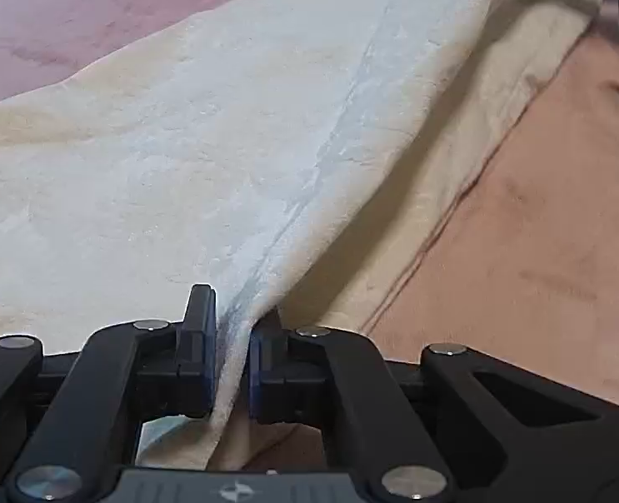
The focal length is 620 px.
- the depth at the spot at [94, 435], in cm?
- I'd estimate 7.0 centimeters.
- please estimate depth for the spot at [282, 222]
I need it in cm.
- Maybe 18.0 centimeters.
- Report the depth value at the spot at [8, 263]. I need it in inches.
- The spot at [8, 263] sits about 7.1 inches away.
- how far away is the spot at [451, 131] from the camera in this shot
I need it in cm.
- The spot at [451, 131] sits about 21.2 centimeters away.
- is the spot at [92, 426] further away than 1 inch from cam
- yes
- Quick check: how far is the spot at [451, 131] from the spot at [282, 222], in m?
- Straight line: 0.074 meters.
